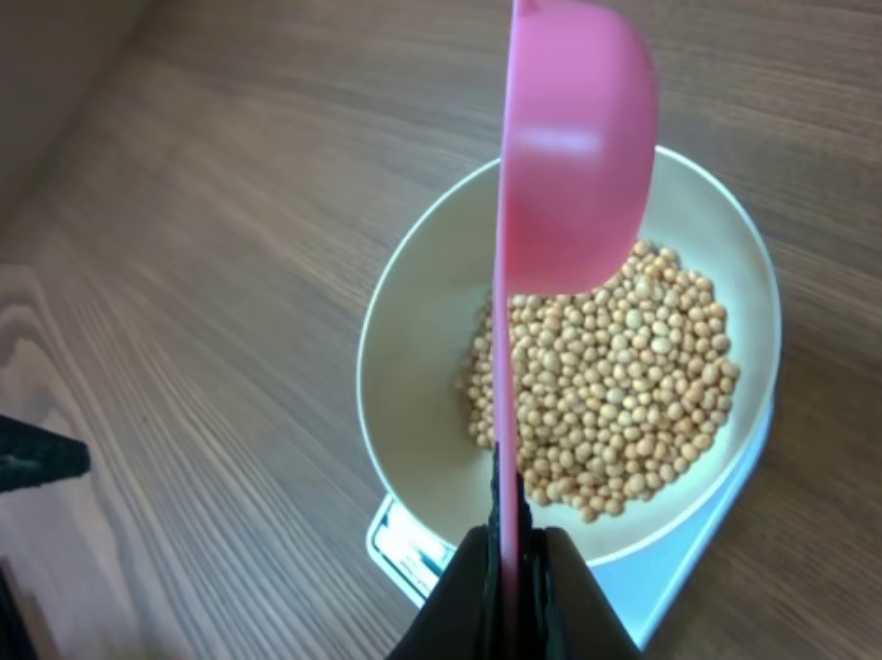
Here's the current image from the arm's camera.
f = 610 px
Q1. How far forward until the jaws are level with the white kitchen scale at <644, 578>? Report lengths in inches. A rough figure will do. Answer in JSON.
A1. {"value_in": 5}

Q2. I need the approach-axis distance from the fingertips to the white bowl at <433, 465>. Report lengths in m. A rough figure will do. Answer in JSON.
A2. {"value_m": 0.14}

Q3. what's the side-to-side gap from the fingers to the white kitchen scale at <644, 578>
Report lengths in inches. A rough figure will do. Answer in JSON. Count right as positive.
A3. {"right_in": 2}

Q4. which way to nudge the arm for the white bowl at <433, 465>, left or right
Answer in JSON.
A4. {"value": "left"}

